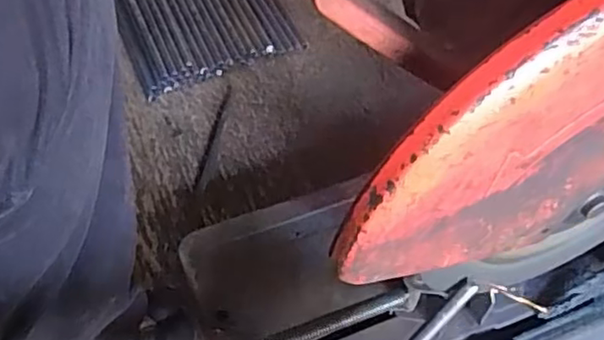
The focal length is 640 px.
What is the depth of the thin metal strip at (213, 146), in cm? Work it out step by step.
Endpoints: (231, 86), (198, 194)
Real span ≈ 14.9 cm
Span in pixels = sqrt((231 - 198)^2 + (194 - 86)^2) = 113 px
Distance from the camera = focal length * real span / span in pixels = 640 * 14.9 / 113 = 84.4 cm
